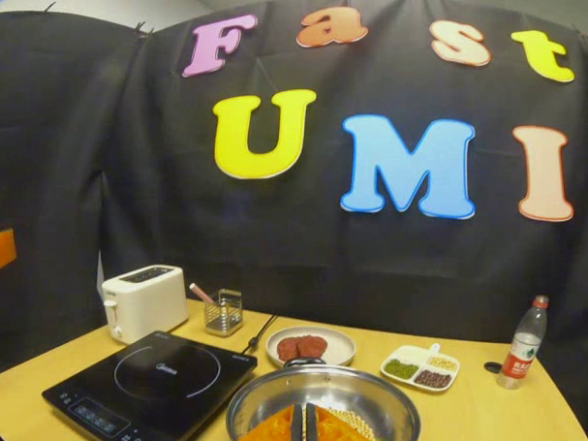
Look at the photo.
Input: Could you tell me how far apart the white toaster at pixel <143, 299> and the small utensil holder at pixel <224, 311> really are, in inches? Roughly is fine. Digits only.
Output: 8
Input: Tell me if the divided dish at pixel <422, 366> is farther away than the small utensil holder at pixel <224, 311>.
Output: no
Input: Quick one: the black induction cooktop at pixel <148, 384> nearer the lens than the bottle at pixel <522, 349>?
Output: yes
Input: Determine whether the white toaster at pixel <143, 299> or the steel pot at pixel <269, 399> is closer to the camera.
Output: steel pot
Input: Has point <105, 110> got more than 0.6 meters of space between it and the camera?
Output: yes
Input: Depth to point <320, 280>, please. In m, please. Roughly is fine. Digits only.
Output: 0.87
